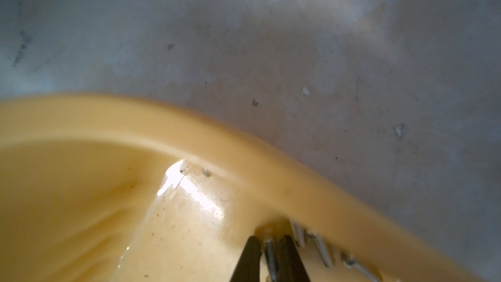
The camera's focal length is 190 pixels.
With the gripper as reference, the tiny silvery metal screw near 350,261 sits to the right.
